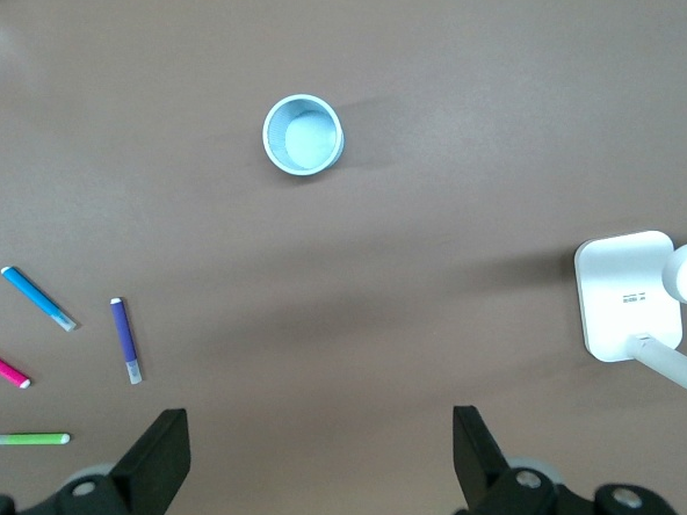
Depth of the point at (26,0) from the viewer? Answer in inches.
Roughly 24.0 in.
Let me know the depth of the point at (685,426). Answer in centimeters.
Close to 61.7 cm.
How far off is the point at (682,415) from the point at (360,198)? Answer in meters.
Approximately 0.541 m.
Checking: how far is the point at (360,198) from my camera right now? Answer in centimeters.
About 61.0 cm.
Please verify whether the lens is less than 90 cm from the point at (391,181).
Yes
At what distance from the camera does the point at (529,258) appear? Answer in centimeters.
Depth: 60.0 cm.
